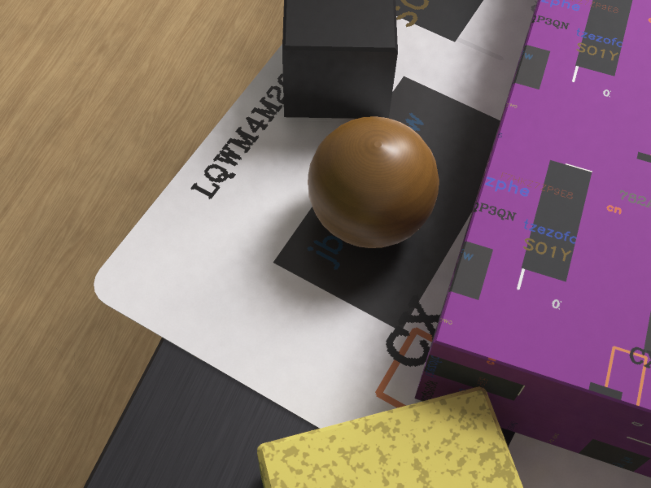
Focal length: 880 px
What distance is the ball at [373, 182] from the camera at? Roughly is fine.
About 14 inches
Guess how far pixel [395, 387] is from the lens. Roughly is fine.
About 14 inches
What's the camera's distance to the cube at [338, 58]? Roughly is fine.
About 15 inches
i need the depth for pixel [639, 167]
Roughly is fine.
About 14 inches
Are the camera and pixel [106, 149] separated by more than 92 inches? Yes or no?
No
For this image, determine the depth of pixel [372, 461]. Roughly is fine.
About 12 inches
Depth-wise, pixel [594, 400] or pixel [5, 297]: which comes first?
Pixel [594, 400]
